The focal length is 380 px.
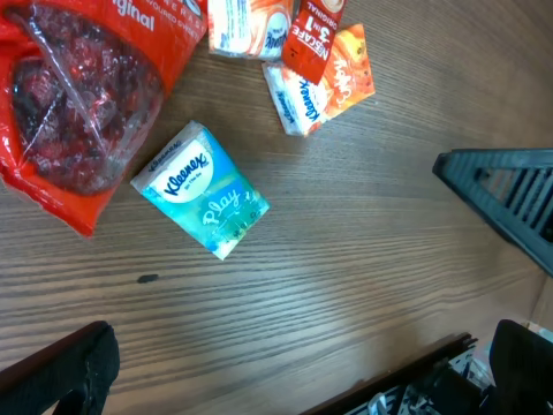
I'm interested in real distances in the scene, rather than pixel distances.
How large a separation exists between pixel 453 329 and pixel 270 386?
15.32 inches

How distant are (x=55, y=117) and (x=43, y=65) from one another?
2.0cm

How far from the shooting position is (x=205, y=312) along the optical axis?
0.293 m

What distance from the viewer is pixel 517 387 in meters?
0.079

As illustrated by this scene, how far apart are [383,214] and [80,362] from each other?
1.107ft

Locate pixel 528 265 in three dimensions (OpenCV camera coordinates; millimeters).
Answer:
(529, 122, 742)

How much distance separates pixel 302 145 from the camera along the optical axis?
0.955ft

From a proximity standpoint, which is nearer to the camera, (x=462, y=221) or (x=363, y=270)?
(x=363, y=270)

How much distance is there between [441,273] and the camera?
0.511m

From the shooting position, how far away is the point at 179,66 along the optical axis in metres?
0.187

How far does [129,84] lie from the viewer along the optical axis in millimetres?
165

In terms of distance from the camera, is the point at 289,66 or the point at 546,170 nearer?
the point at 546,170

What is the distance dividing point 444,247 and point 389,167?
19.3cm

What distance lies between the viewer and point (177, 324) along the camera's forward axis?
281mm

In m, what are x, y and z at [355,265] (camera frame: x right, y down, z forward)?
(0.083, 0.061, 0.385)

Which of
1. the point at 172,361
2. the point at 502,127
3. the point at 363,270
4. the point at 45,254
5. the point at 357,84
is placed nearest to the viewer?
the point at 45,254

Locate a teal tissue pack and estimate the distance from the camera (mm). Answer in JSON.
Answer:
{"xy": [203, 189], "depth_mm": 219}

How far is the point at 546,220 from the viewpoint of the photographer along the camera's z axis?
174mm
